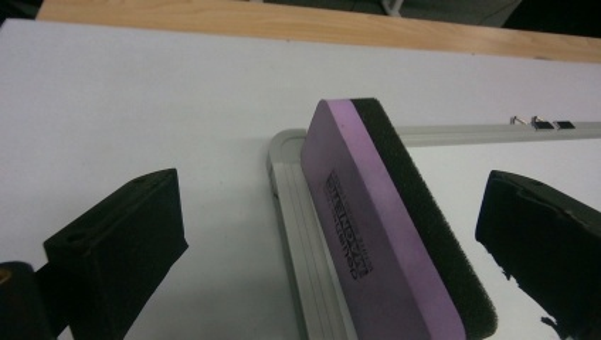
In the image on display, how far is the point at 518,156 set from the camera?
224 millimetres

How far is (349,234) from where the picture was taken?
130 millimetres

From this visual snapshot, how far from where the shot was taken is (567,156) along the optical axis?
0.775 feet

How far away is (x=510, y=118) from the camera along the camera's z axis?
266 mm

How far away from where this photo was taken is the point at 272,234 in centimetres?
16.0

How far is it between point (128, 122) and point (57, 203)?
5.9 cm

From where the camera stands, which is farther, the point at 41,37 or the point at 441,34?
the point at 441,34

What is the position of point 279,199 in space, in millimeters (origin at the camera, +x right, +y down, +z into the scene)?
(-11, 15, 161)

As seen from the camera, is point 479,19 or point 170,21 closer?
point 170,21

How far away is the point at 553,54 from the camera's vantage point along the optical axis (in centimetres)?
41.1

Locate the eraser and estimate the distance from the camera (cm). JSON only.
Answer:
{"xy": [383, 227], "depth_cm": 10.7}

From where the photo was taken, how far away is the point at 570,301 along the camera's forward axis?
0.219 ft

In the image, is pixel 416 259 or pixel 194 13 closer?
pixel 416 259

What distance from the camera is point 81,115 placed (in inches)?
7.03

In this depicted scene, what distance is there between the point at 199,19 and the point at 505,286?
1.043ft

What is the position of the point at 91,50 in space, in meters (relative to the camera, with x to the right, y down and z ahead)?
(-0.145, -0.083, 0.211)

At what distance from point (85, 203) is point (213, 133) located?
7.6 centimetres
